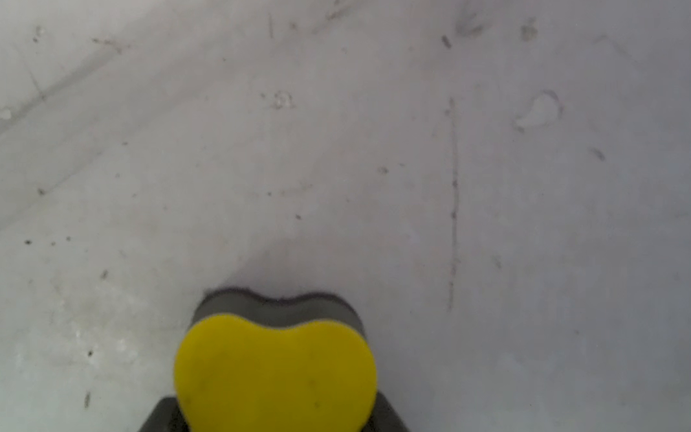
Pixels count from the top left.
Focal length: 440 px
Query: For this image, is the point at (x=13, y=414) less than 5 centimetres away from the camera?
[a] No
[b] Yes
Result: a
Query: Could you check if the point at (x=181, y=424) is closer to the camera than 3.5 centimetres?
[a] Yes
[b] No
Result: b
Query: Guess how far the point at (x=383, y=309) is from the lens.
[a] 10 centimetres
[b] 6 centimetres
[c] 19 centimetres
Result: a
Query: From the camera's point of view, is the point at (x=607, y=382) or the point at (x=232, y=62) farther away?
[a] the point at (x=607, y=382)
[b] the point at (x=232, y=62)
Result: a
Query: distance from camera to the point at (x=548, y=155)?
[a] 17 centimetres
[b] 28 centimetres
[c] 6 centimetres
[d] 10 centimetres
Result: d
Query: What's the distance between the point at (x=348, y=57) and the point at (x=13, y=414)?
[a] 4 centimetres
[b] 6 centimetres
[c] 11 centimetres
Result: c
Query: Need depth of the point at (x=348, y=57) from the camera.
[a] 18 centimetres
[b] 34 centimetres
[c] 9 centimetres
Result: c
